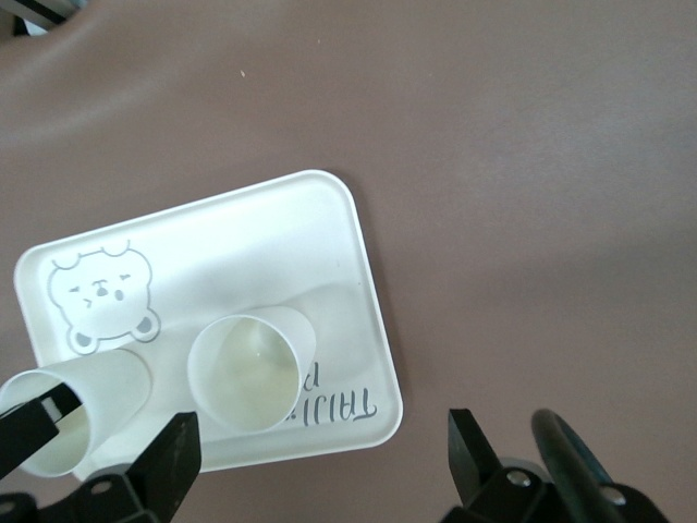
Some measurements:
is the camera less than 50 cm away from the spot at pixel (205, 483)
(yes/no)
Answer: yes
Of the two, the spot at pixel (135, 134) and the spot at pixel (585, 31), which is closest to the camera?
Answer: the spot at pixel (585, 31)
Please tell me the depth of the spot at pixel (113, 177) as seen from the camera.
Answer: 35.3 cm
